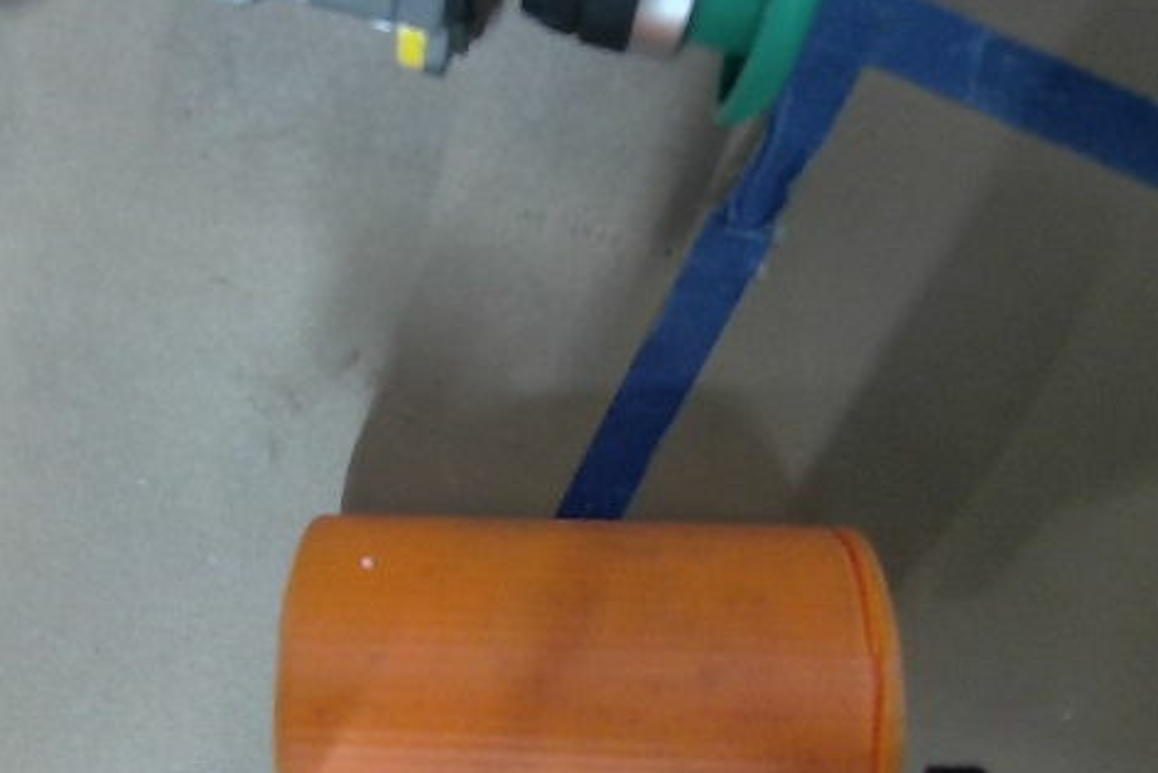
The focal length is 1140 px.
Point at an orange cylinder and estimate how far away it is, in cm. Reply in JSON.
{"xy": [536, 680], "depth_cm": 14.7}
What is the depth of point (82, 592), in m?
0.20
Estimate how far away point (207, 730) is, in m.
0.20
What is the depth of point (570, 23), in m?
0.13
